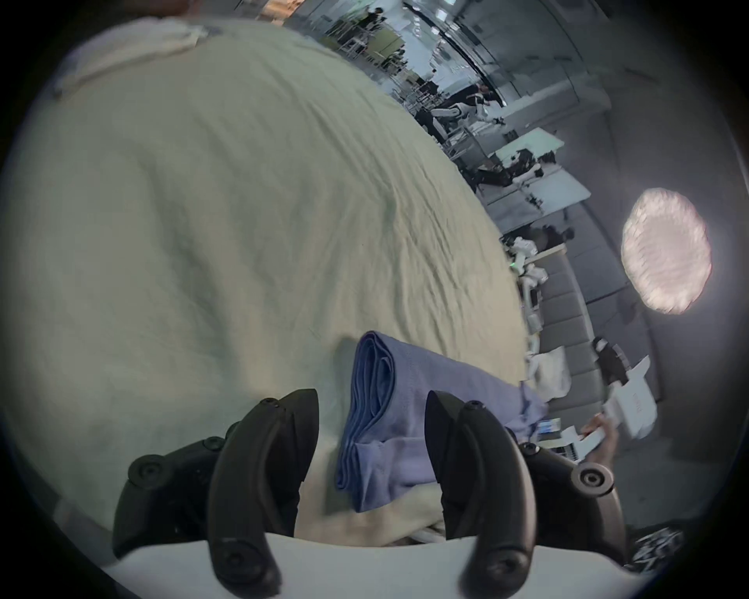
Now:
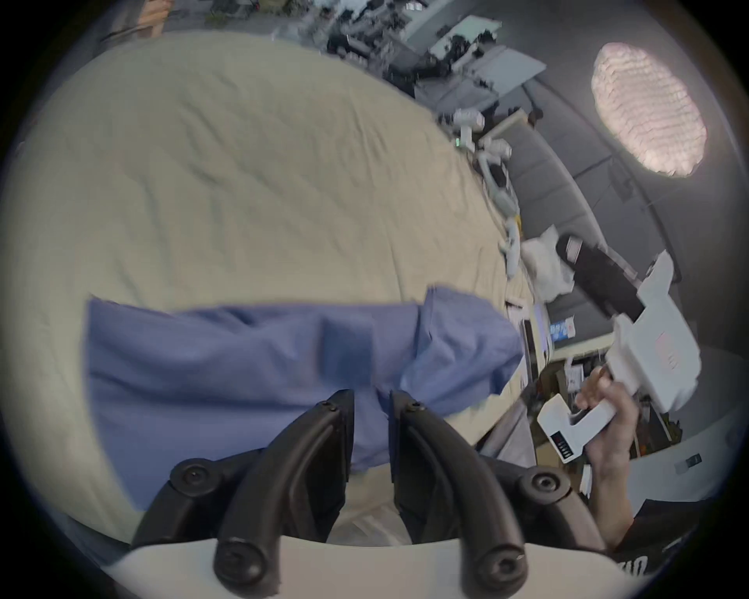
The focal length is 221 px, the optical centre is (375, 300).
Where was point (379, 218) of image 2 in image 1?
[494, 333]
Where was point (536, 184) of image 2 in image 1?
[557, 309]
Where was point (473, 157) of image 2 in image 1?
[519, 278]
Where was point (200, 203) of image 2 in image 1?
[455, 304]
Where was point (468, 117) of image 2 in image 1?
[526, 247]
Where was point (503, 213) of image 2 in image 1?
[530, 330]
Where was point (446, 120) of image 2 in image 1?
[507, 242]
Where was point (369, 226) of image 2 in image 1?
[492, 338]
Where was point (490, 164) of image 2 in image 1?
[531, 288]
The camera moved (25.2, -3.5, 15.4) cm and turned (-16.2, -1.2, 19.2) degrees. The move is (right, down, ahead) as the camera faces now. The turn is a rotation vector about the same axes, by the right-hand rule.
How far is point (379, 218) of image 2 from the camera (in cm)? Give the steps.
In image 1: (494, 333)
Lens distortion: too large to triangulate
Depth by eye ≈ 26.4 cm
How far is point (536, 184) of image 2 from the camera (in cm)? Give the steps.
In image 1: (557, 309)
Lens distortion: too large to triangulate
Depth by eye ≈ 74.7 cm
